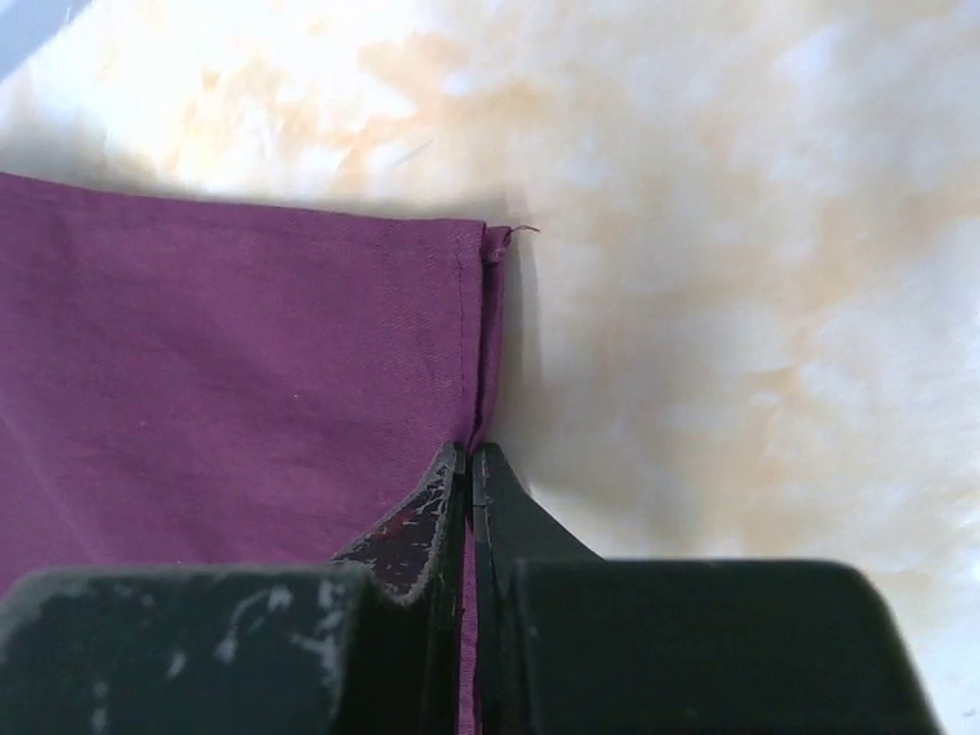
The camera's distance to the cloth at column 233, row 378 comes out to 0.171 m.
The horizontal offset in the image from the tool tip to the cloth is 0.070 m to the left.
